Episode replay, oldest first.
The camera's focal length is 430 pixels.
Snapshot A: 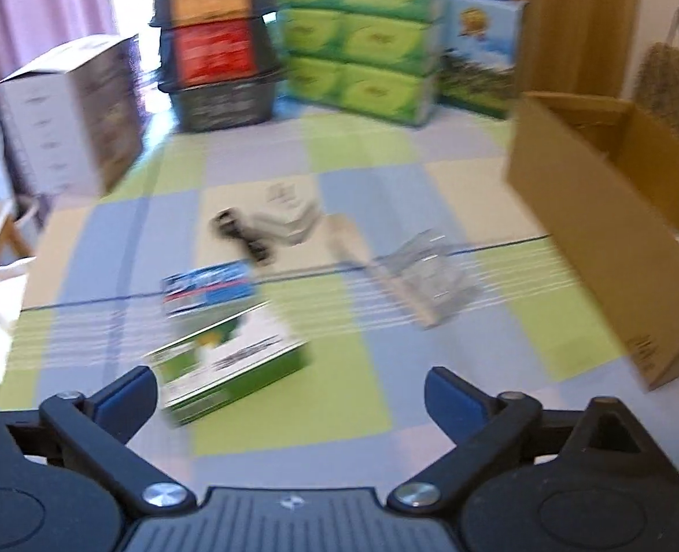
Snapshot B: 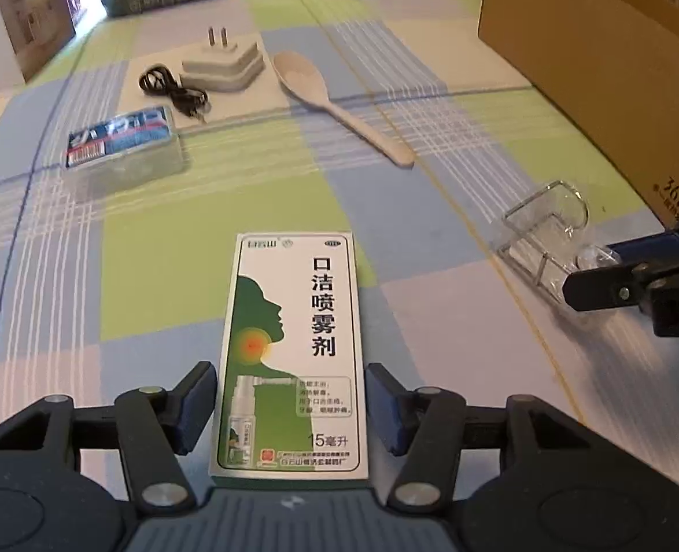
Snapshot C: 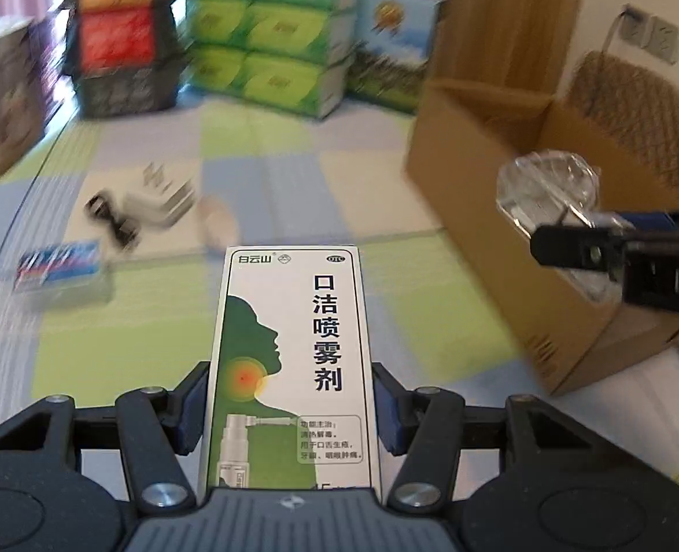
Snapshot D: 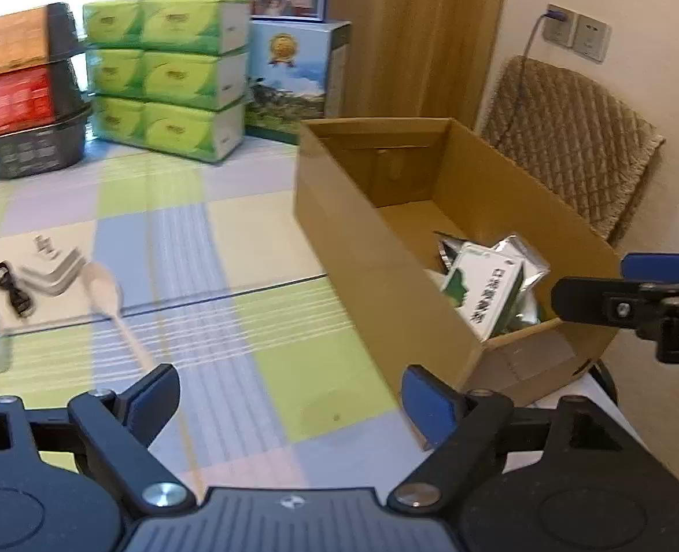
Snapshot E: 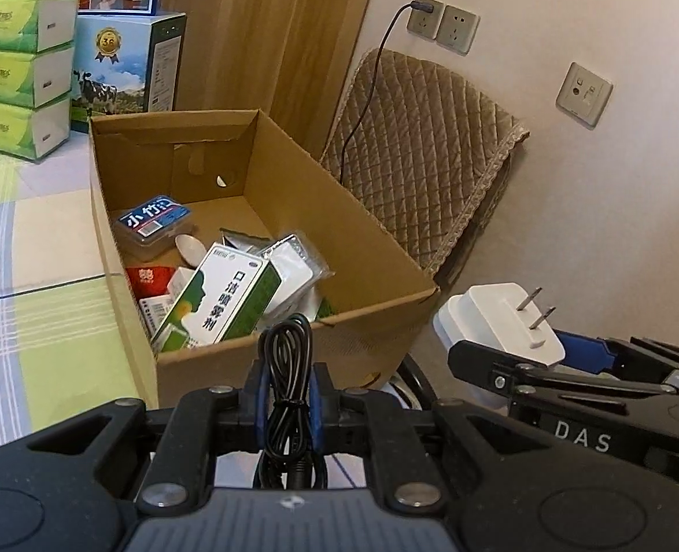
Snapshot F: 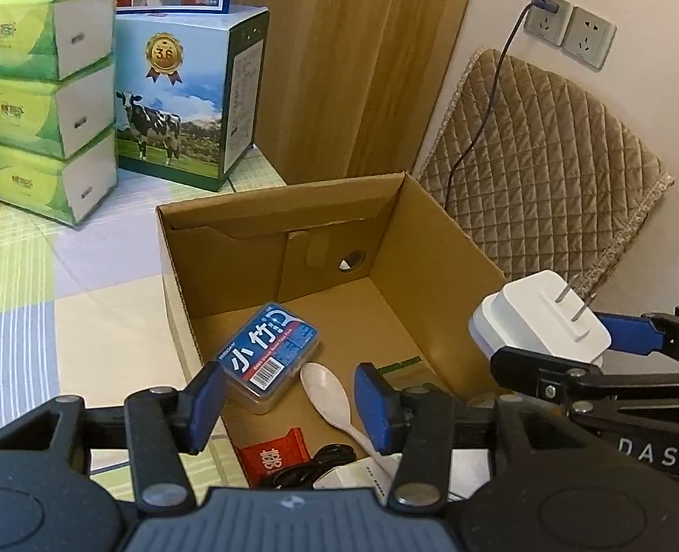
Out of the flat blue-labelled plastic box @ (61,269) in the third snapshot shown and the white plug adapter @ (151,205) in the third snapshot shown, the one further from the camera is the white plug adapter.
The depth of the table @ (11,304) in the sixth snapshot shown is 0.320 metres.
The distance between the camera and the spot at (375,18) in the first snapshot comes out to 0.542 metres.
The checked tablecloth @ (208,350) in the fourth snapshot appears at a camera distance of 0.370 metres.
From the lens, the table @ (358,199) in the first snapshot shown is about 0.504 metres away.
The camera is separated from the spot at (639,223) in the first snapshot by 0.308 metres.
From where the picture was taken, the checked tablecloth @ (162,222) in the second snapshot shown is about 0.248 metres away.
